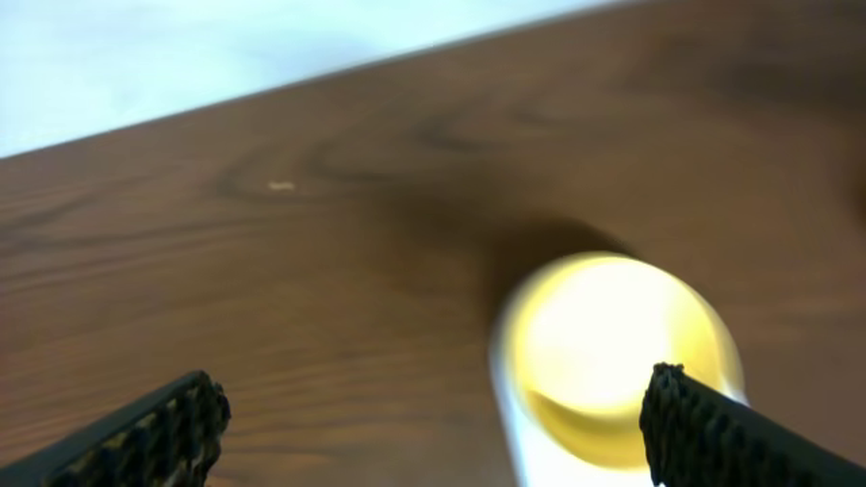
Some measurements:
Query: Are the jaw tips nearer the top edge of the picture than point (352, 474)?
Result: Yes.
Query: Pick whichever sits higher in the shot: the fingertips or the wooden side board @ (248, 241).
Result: In the shot, the wooden side board @ (248, 241) appears higher than the fingertips.
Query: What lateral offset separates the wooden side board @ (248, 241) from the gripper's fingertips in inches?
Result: About 6.3 inches to the left.
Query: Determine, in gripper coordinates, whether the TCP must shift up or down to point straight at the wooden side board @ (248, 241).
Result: Go down.
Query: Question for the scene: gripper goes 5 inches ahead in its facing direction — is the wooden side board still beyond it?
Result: yes
